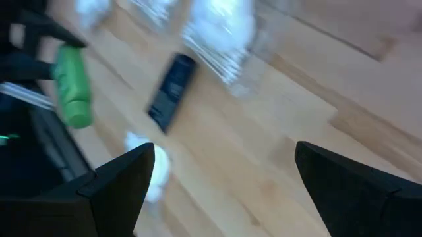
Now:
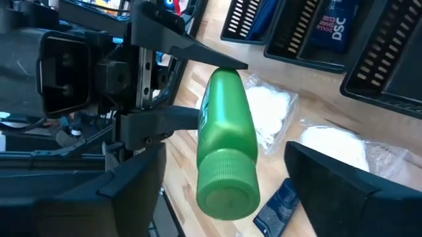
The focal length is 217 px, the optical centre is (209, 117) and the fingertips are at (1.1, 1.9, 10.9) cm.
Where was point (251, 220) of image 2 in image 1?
[145, 112]
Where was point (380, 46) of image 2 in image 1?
out of view
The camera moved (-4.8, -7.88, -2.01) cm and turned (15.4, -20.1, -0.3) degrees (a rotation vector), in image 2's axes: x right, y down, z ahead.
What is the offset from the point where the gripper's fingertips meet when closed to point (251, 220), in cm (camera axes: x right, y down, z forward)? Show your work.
In image 1: (145, 112)
Lens distortion: small
With the camera's turn undone = (145, 112) rotated by (-15.4, 20.1, 0.3) degrees = (223, 171)
Shift in y = 171 − 220 = -49 px
Pixels from centre = 171 − 117 = 54 px
Depth = (focal length × move down − pixels from centre × move ahead) / shift = (217 × (-7.88) − 54 × (-2.01)) / (-49) = (-1709.96 − (-108.54)) / (-49) = -1601.42 / (-49) = 32.7 cm
Right of the camera ≈ 6.5 cm
Down from the camera ≈ 15.6 cm
From the fingertips = (right, down, depth) − fingertips = (6.5, 15.6, 32.7) − (1.1, 1.9, 10.9) = (5.4, 13.7, 21.8) cm
Between the fingers? no
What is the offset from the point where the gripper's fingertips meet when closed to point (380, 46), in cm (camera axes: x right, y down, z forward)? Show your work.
In image 1: out of view, so can't triangulate
Depth ≈ 19.8 cm
Right of the camera ≈ 15.9 cm
Down from the camera ≈ -6.6 cm
From the fingertips = (right, down, depth) − fingertips = (15.9, -6.6, 19.8) − (1.1, 1.9, 10.9) = (14.8, -8.5, 8.9) cm
Between the fingers? no
